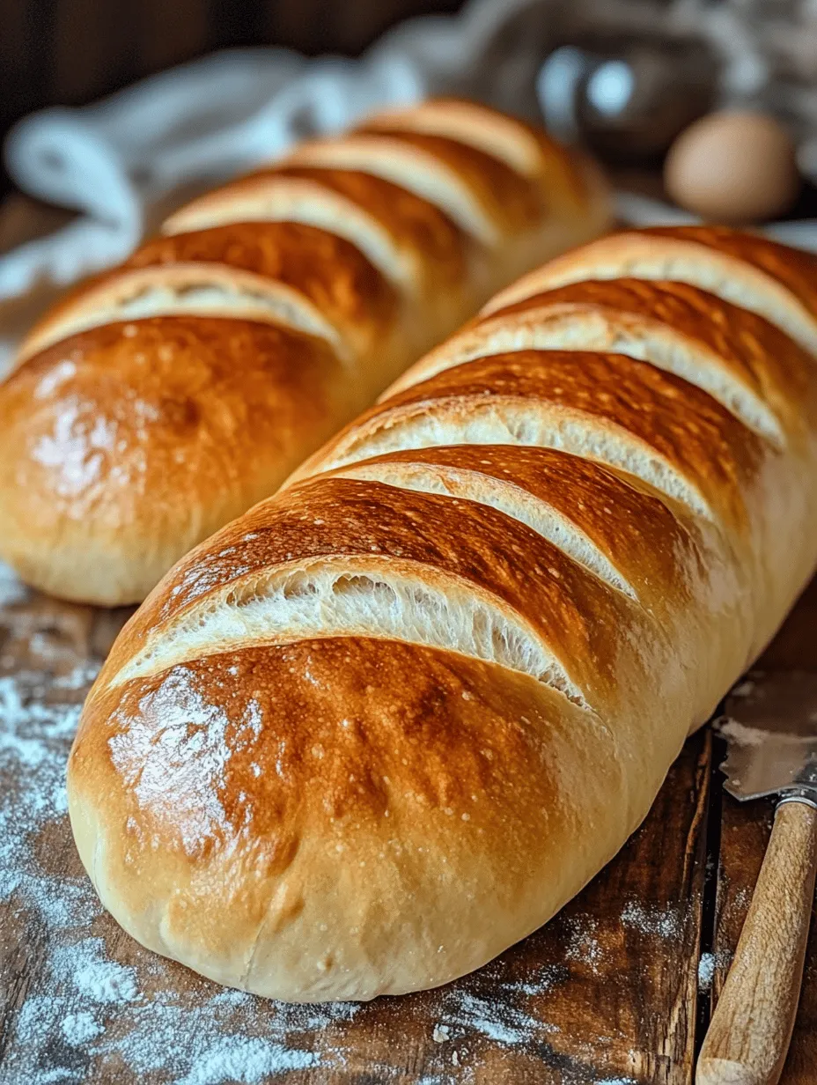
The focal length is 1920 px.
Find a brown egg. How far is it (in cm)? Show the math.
Location: (732, 167)
Edge pixels: (664, 166), (797, 169)
Apparent size = sqrt((797 - 664)^2 + (169 - 166)^2) = 133 px
Real size: about 5.4 cm
Distance = focal length * real size / apparent size = 1920 * 5.4 / 133 = 78.0 cm
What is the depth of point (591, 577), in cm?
50.1
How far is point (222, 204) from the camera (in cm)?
70.4
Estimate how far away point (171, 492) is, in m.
0.59
